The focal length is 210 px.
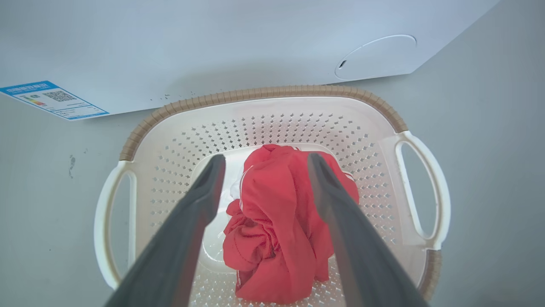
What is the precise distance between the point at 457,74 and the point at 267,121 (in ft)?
1.359

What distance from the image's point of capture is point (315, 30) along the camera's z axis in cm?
23.8

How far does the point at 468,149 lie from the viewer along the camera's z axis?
1.229 ft

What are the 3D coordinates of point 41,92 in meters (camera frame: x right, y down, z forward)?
(-0.315, -0.077, 0.274)

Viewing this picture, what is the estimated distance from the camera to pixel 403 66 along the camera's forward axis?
34.4 centimetres

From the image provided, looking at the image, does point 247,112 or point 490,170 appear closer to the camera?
point 247,112

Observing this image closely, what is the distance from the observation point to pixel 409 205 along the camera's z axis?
0.236 m

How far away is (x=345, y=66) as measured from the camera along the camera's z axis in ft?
1.055

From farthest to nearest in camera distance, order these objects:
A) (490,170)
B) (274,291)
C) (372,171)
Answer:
(490,170) > (372,171) > (274,291)

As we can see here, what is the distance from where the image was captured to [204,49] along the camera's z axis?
243mm

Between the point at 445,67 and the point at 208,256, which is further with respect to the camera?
the point at 445,67

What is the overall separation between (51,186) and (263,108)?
0.421m

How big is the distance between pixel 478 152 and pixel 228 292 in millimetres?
483

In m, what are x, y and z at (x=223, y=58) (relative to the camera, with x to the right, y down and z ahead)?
(-0.060, -0.113, 0.264)

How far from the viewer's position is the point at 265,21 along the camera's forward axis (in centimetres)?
21.4

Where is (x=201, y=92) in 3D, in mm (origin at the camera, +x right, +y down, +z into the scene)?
(-113, -90, 342)

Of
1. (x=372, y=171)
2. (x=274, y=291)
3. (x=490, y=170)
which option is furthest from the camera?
(x=490, y=170)

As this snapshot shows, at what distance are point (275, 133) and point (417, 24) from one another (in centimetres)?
22.9

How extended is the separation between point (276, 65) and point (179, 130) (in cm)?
15.7

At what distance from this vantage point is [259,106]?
25.7cm

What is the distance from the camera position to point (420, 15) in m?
0.232

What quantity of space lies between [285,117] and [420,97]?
0.970ft
